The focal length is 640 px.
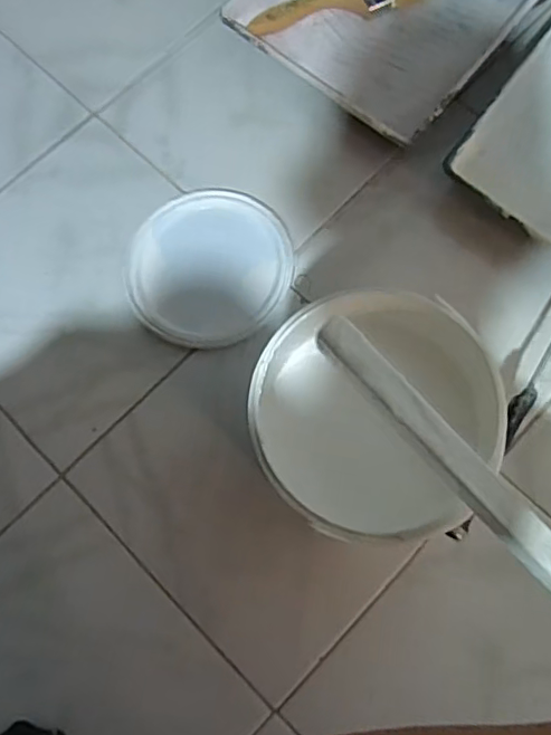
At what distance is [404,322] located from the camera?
19.55 inches

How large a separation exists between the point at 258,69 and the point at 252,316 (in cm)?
31.2

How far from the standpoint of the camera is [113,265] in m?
0.710

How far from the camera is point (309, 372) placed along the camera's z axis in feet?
1.716

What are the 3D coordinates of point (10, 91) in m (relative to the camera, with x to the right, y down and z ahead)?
(-0.324, -0.341, 0.800)

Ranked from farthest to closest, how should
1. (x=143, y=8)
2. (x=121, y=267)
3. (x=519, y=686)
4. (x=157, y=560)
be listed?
(x=143, y=8) > (x=121, y=267) > (x=157, y=560) > (x=519, y=686)

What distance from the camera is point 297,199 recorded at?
0.734 m

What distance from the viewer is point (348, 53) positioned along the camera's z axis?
738mm

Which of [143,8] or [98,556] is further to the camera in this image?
[143,8]

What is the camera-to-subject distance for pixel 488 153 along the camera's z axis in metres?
0.665

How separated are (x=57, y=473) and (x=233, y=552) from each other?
0.196 metres

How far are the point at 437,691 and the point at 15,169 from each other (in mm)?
719

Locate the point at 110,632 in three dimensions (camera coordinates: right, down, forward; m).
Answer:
(-0.154, 0.249, 0.612)

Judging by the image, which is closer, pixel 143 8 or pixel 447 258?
pixel 447 258

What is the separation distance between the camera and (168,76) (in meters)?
0.781

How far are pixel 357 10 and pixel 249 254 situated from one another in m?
0.333

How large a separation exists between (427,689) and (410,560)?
0.369 feet

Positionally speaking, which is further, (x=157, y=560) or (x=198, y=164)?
(x=198, y=164)

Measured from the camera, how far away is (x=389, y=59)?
28.66 inches

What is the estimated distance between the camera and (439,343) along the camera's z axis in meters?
0.500

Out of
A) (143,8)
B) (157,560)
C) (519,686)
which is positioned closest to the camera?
(519,686)

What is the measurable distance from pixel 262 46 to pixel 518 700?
2.425 ft

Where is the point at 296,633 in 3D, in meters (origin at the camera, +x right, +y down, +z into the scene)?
(0.021, 0.247, 0.594)
